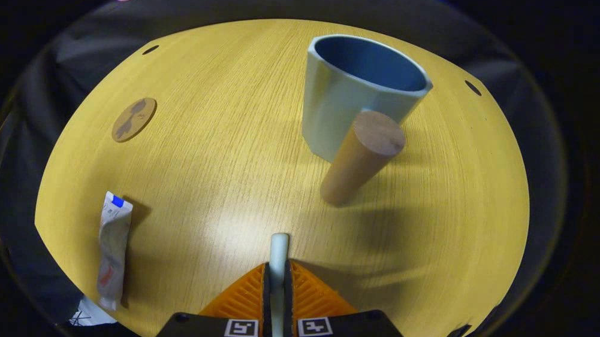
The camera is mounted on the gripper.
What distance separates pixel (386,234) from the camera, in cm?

Approximately 14.8 centimeters.

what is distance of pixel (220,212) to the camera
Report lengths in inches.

The camera is 5.9 inches from pixel (220,212).

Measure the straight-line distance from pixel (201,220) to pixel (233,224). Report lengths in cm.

Just about 3.1 centimeters.

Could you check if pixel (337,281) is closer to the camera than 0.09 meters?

no

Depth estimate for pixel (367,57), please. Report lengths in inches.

4.9 inches, roughly.

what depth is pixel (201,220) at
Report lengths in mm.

It's about 145 millimeters away.

